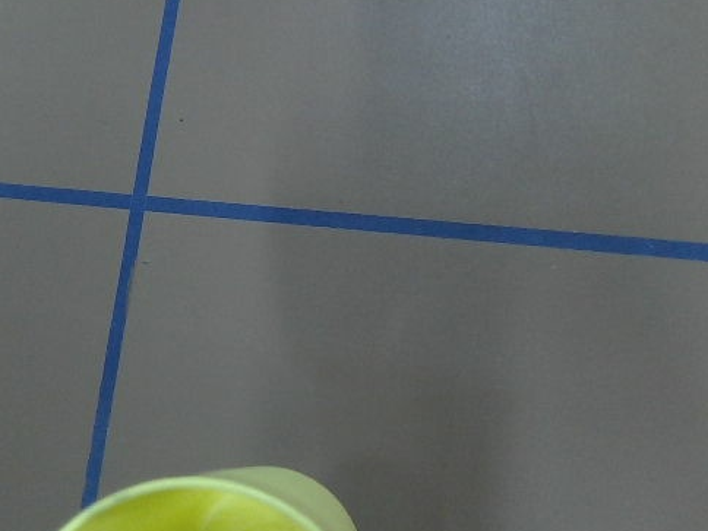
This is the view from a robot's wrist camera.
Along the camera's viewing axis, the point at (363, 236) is four hundred twelve millimetres out.
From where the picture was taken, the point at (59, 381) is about four hundred twenty-five millimetres away.
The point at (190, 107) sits four hundred thirty-eight millimetres from the camera.
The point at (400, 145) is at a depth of four hundred sixteen millimetres.
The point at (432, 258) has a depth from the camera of four hundred four millimetres.
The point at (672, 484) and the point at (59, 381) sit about three hundred sixty-six millimetres from each other.
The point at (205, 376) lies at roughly four hundred thirteen millimetres from the camera.
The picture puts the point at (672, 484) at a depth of three hundred seventy-three millimetres.
